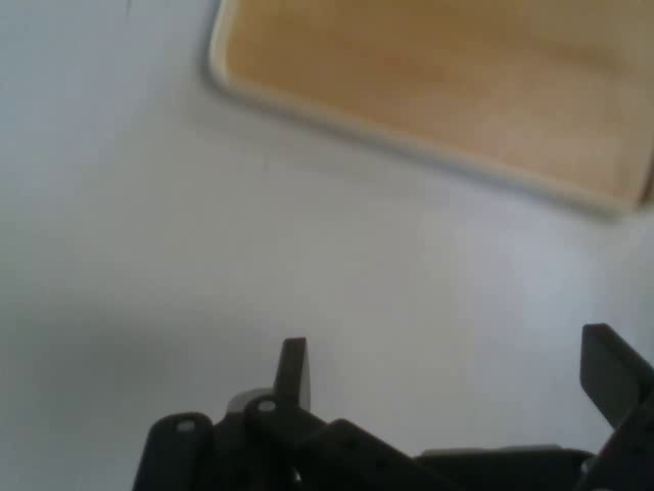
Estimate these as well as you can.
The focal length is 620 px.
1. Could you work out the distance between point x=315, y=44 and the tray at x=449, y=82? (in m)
Around 0.086 metres.
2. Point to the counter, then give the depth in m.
x=154, y=225, 0.376 metres
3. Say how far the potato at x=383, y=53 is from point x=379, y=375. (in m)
Can't see any potato.
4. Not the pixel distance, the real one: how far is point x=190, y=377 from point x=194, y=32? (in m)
Around 0.210 metres.
